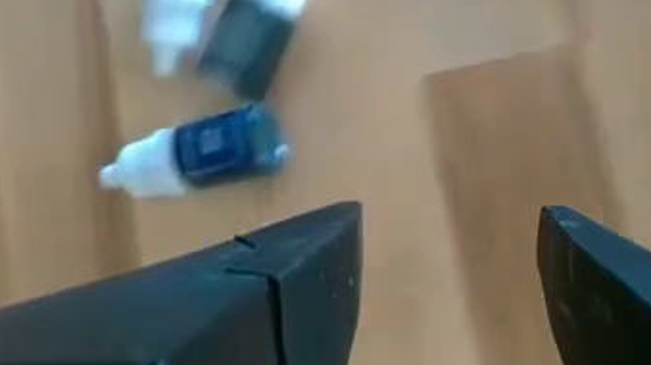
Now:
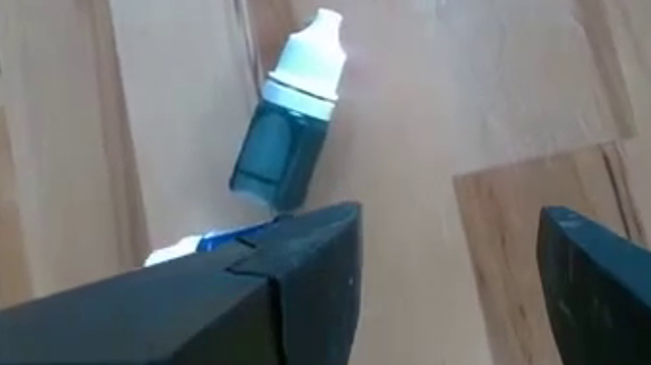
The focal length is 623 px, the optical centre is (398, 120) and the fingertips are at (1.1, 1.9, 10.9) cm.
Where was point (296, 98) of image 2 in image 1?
out of view
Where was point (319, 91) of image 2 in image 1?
out of view
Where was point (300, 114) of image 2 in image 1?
[271, 10]
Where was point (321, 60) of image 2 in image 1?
out of view
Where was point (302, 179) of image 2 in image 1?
[268, 66]
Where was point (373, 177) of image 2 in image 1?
[340, 77]
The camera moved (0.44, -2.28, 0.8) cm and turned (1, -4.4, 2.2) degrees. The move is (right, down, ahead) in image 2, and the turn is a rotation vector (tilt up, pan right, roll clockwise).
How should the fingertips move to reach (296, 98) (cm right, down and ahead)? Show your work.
In image 1: out of view, so can't triangulate
Depth ≈ 14.8 cm
Right of the camera = (x − centre x) × depth ÷ focal length = (296 − 398) × 14.8 ÷ 623 = -2.4 cm
Down from the camera = (y − centre y) × depth ÷ focal length = (98 − 120) × 14.8 ÷ 623 = -0.5 cm
Offset = (right, down, depth) − fingertips = (-2.4, -0.5, 14.8) − (1.1, 1.9, 10.9) = (-3.5, -2.4, 3.9) cm
If I closed now, would that point be between the fingertips? no
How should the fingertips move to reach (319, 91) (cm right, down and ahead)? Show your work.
In image 1: out of view, so can't triangulate
Depth ≈ 14.8 cm
Right of the camera = (x − centre x) × depth ÷ focal length = (319 − 398) × 14.8 ÷ 623 = -1.9 cm
Down from the camera = (y − centre y) × depth ÷ focal length = (91 − 120) × 14.8 ÷ 623 = -0.7 cm
Offset = (right, down, depth) − fingertips = (-1.9, -0.7, 14.8) − (1.1, 1.9, 10.9) = (-3.0, -2.6, 3.9) cm
If I closed now, would that point be between the fingertips? no
